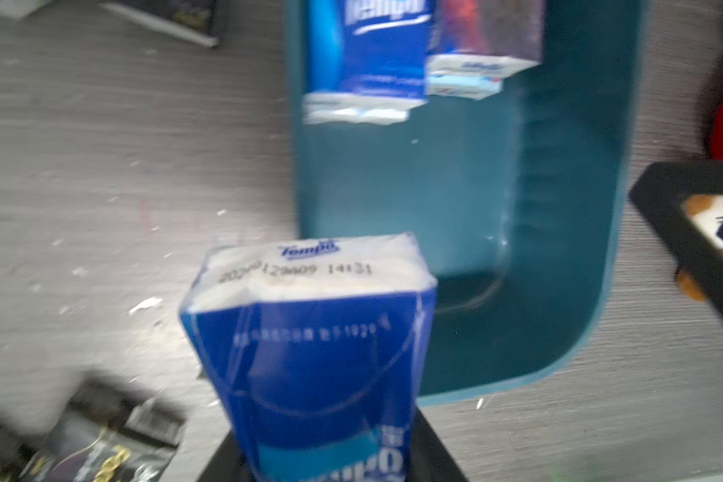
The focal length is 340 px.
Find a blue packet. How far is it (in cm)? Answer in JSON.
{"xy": [370, 2], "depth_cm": 12.9}
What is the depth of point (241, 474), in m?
0.07
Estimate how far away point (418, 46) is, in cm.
13.6
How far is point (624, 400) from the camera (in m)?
0.30
